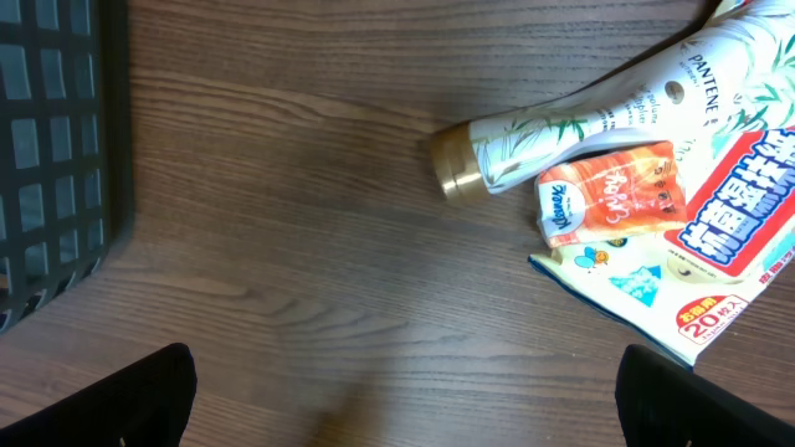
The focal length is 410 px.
Input: Which side of the image centre has room free of the white Pantene tube, right or left?
Output: Left.
Input: In a y-up frame laid over the photo, is the y component of the offset vector from the packet at (611, 196) toward the white Pantene tube positive or negative?
Output: Positive.
